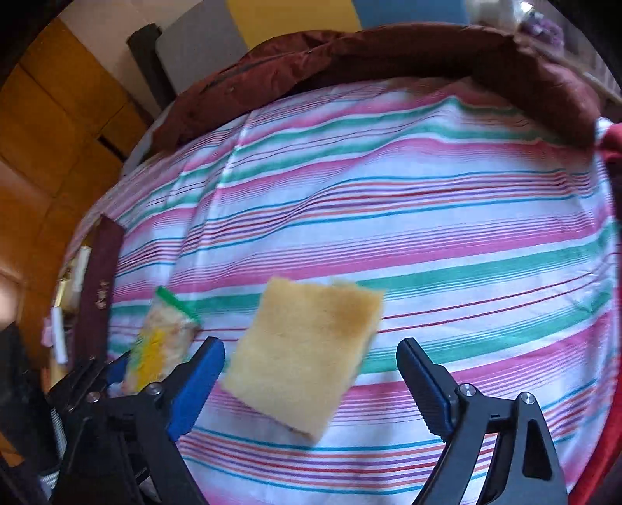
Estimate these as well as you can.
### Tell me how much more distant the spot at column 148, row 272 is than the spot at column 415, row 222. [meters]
roughly 0.072 m

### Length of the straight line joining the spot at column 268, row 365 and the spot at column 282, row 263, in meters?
roughly 0.071 m

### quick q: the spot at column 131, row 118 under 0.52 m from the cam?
nope

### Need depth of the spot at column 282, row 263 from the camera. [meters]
roughly 0.167 m

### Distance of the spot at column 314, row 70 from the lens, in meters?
roughly 0.233 m

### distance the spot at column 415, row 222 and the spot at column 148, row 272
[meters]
roughly 0.262 m

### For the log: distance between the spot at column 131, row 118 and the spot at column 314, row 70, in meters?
roughly 1.355 m

